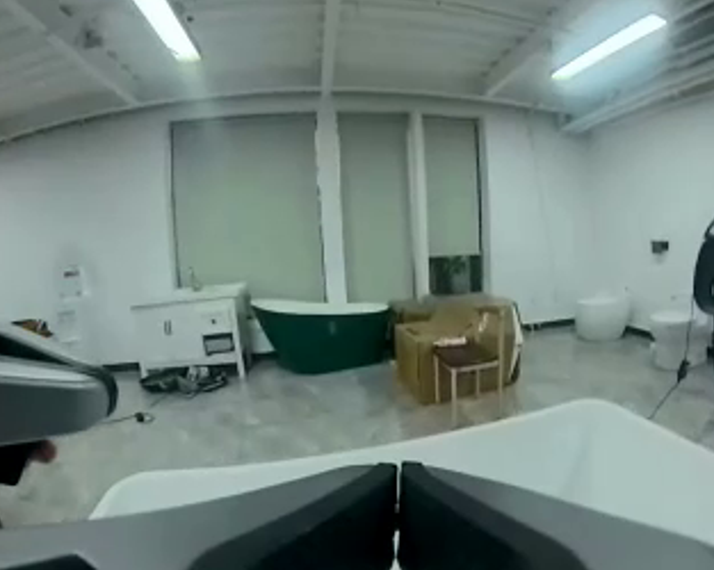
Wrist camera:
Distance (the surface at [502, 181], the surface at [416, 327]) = 7.5 ft
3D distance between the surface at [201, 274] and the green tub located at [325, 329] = 5.3 ft
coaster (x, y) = not visible
